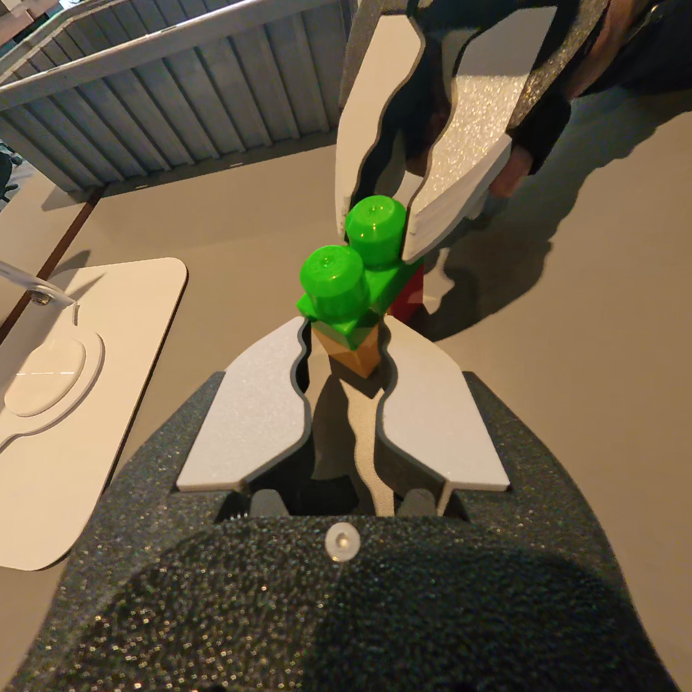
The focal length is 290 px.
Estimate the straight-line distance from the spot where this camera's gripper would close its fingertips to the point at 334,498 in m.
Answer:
0.089

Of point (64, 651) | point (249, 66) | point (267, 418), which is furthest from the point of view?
point (249, 66)

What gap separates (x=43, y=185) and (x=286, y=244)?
0.425 m

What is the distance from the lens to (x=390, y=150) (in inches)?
5.34

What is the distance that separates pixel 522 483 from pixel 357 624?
43mm

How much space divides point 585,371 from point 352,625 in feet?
0.538

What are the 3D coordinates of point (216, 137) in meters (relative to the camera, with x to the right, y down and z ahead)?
(-0.140, -0.224, 0.313)

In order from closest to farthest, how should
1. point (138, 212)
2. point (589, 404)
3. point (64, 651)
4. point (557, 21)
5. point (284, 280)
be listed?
point (64, 651) < point (557, 21) < point (589, 404) < point (284, 280) < point (138, 212)

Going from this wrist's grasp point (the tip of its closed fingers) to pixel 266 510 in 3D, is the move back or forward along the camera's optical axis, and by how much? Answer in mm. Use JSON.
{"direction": "back", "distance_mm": 86}

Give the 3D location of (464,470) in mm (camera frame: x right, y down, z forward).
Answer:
(26, 28, 64)

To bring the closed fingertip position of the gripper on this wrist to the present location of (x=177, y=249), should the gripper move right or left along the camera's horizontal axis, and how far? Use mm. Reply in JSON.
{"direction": "left", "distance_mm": 156}

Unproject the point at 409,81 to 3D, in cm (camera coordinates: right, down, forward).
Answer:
(2.7, -11.0, 12.1)

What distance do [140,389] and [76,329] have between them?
0.313 feet

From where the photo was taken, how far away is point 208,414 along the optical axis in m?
0.077

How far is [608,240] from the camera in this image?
178 millimetres

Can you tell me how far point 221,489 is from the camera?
0.200 feet

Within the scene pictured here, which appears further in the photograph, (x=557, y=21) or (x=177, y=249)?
(x=177, y=249)

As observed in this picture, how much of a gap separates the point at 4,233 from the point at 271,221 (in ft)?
1.221

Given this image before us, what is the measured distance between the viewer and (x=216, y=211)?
11.15 inches

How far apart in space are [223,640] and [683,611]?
0.535 feet

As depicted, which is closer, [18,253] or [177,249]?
[177,249]

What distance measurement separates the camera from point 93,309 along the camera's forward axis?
0.820 feet

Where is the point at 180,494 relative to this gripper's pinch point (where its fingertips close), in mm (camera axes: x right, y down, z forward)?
(-33, 42, -83)

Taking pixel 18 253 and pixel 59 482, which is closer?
pixel 59 482

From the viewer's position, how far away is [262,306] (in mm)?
215

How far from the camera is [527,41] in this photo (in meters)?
0.100

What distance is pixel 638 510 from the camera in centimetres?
12.0
